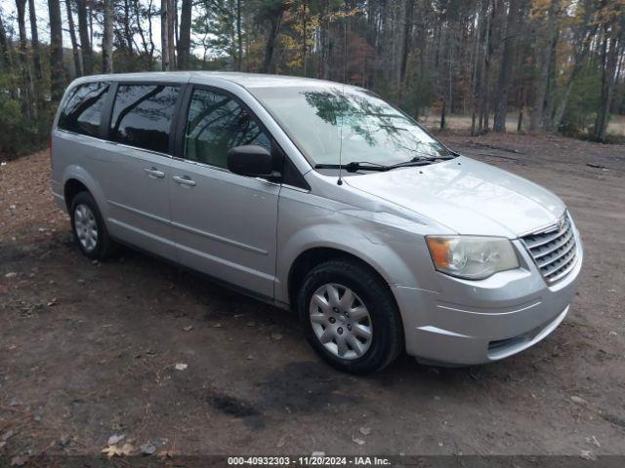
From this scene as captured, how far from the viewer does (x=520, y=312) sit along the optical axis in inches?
116

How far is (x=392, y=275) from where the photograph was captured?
3.01 metres

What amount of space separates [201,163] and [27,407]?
2.05m

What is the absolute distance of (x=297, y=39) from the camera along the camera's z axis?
23016 millimetres

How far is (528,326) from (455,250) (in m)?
0.68

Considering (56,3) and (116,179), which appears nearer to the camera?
(116,179)

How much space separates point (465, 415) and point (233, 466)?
1.35m

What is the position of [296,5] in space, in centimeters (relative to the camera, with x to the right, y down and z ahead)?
(-61, -866, 1964)

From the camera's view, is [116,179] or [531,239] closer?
[531,239]

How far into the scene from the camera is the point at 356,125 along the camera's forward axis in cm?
410

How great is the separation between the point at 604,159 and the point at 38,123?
16.0 metres

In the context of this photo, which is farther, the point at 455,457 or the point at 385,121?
the point at 385,121

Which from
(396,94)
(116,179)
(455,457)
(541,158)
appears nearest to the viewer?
(455,457)

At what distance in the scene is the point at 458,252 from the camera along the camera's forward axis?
2.88 metres

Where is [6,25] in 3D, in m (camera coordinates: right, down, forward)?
(-11.88, -8.09, 20.14)

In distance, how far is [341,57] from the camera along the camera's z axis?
114ft

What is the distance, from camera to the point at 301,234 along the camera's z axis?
3418 mm

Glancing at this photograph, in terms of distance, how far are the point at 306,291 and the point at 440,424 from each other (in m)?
1.17

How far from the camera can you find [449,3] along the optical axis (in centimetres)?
3025

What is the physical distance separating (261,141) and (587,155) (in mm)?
13060

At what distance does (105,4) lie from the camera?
12.1m

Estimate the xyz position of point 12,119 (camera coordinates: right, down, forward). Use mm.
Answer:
(-8242, -3149, 14250)

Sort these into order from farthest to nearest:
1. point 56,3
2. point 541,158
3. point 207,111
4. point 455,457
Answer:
point 56,3 > point 541,158 > point 207,111 > point 455,457
